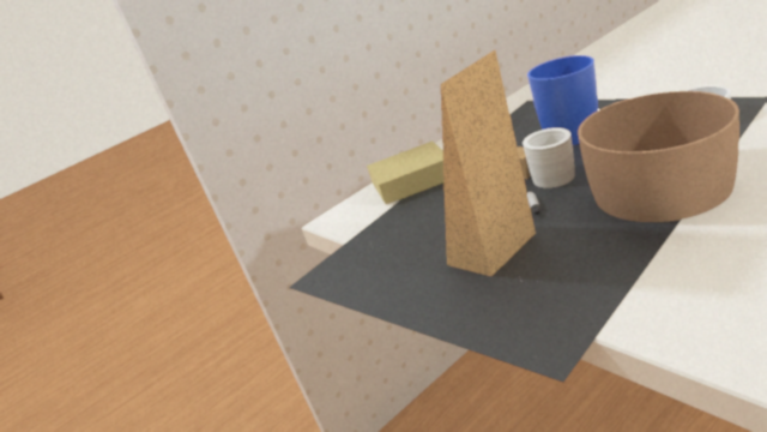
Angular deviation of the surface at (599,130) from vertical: 2°
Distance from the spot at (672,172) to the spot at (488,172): 15.8cm
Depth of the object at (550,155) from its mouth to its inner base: 4.8cm
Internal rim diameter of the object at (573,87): 7.4cm
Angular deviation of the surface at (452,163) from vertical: 0°
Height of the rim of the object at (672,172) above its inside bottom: 7.0cm
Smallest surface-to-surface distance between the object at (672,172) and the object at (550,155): 2.7cm
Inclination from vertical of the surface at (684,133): 6°
